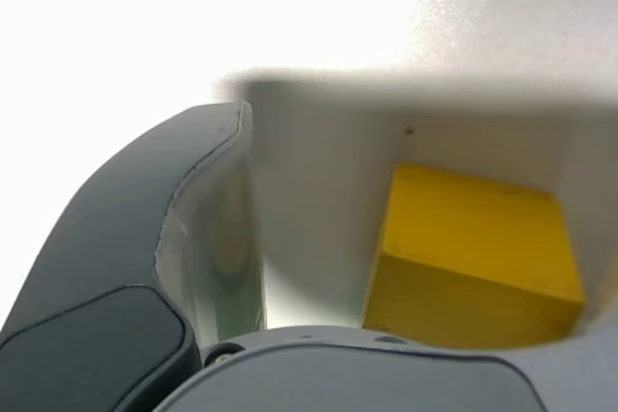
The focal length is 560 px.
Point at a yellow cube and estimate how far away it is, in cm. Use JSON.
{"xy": [476, 260], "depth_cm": 11.8}
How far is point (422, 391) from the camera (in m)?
0.054
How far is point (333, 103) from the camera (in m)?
0.145
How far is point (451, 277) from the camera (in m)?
0.116
